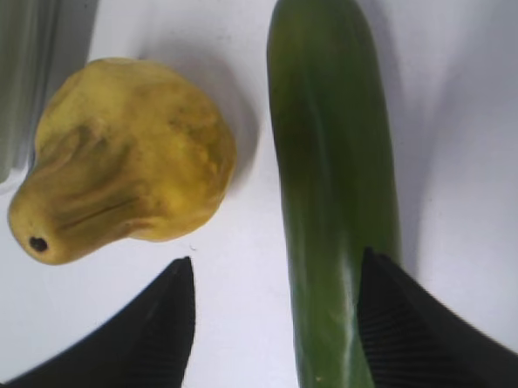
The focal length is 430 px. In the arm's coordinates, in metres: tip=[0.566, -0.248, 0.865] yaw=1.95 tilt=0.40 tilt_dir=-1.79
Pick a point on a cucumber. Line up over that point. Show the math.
Cucumber: pixel (331, 129)
Where the gripper would land: (303, 247)
Offset right in the image: about 0.009 m
Offset up in the image: about 0.042 m
Image right, in the arm's axes = (cos(yaw), sin(yaw)) = (cos(1.95), sin(1.95)) = (-0.370, 0.929)
Image up, in the arm's axes = (-sin(yaw), cos(yaw)) = (-0.929, -0.370)
Move = offset right * image right + offset up * image up = 0.009 * (-0.370, 0.929) + 0.042 * (-0.929, -0.370) = (-0.042, -0.007) m
Goal = tip + move = (0.566, -0.248) + (-0.042, -0.007) = (0.524, -0.255) m
Length of the move = sqrt((-0.042)^2 + (-0.007)^2) = 0.043 m
Lined up before moving (within 0.02 m)? 0.043 >= 0.02, so no
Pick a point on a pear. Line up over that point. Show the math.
Pear: pixel (131, 159)
Where the gripper would land: (303, 247)
Offset right in the image: about -0.053 m
Offset up in the image: about 0.032 m
Image right, in the arm's axes = (cos(yaw), sin(yaw)) = (cos(1.95), sin(1.95)) = (-0.370, 0.929)
Image up, in the arm's axes = (-sin(yaw), cos(yaw)) = (-0.929, -0.370)
Move = offset right * image right + offset up * image up = -0.053 * (-0.370, 0.929) + 0.032 * (-0.929, -0.370) = (-0.010, -0.061) m
Goal = tip + move = (0.566, -0.248) + (-0.010, -0.061) = (0.556, -0.309) m
Length of the move = sqrt((-0.010)^2 + (-0.061)^2) = 0.062 m
Lined up before moving (within 0.02 m)? 0.062 >= 0.02, so no
